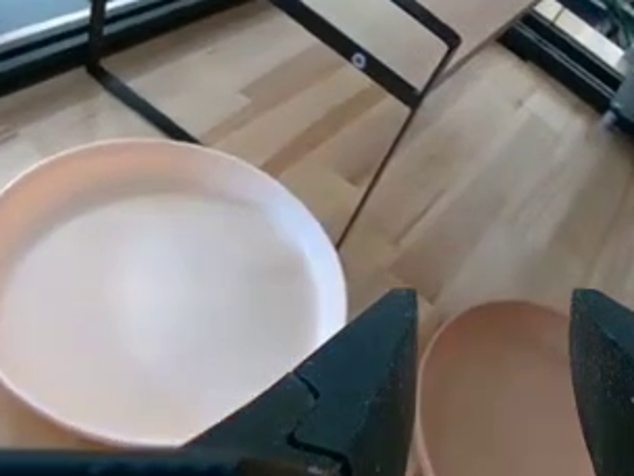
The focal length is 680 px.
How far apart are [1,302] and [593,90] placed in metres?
0.58

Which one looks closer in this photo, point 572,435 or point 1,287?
point 1,287

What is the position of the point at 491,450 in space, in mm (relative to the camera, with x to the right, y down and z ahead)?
(101, 123, 383)

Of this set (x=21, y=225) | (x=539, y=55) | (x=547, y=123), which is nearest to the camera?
(x=21, y=225)

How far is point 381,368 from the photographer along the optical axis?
7.7 centimetres

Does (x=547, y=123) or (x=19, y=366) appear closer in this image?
(x=19, y=366)

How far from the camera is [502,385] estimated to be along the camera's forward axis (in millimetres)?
415

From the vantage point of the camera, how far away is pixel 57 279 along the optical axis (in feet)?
1.21

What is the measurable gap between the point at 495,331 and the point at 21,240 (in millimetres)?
280

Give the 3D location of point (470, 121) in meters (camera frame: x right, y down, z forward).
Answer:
(0.138, -0.104, 0.588)

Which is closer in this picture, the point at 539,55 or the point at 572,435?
the point at 572,435

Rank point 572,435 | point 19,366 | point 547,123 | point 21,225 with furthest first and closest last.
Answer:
1. point 547,123
2. point 572,435
3. point 21,225
4. point 19,366

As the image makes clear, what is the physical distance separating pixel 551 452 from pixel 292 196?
22.3 cm

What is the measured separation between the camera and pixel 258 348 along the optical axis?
37.9 centimetres

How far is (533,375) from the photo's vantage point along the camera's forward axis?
42.8cm

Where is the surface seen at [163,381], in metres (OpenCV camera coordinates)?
(-0.073, 0.070, 0.352)

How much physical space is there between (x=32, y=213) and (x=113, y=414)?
4.66 inches

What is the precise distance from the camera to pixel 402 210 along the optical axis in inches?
19.06

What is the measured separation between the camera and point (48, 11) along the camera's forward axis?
180.5cm

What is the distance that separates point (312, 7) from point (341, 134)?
18.7cm

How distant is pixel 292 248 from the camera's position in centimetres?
42.6

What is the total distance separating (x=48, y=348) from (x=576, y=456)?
30.0cm

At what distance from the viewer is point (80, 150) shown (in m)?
0.40
